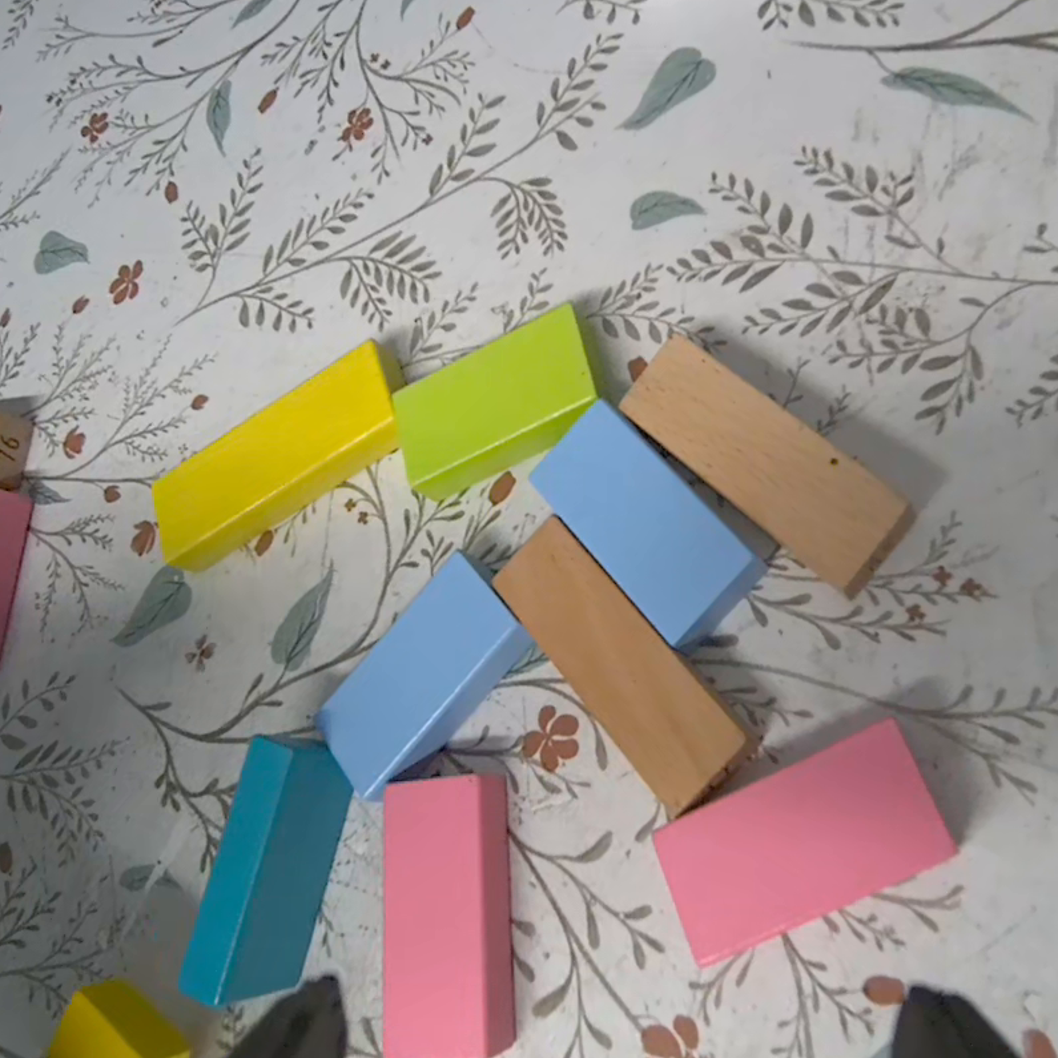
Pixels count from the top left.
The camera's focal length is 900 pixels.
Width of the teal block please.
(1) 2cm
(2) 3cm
2
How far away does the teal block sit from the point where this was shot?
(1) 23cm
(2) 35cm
1
